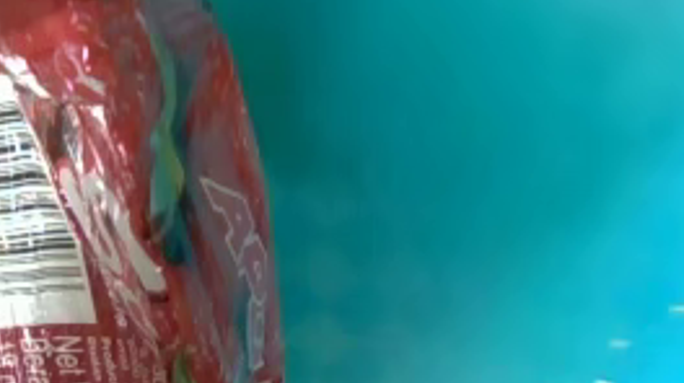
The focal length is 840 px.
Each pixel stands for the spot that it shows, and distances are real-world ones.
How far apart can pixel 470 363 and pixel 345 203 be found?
4.8 cm

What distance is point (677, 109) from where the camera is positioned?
0.181 m

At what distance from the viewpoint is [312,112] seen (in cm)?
18.8

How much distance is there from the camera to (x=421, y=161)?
7.42 inches

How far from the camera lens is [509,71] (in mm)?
182

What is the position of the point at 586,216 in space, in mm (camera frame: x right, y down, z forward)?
(51, 6, 188)

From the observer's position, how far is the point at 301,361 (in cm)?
20.4

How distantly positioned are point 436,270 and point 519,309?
0.067 feet

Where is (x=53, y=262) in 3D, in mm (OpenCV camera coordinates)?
(-34, 8, 95)

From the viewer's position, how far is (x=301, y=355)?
0.670ft

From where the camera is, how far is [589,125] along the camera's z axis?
0.601ft

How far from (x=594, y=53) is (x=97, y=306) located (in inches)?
4.82

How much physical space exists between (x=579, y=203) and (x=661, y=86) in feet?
0.092

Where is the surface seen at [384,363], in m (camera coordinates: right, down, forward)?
(0.010, 0.041, 0.202)

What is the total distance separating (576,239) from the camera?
18.9 centimetres

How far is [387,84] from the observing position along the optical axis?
18.5 cm
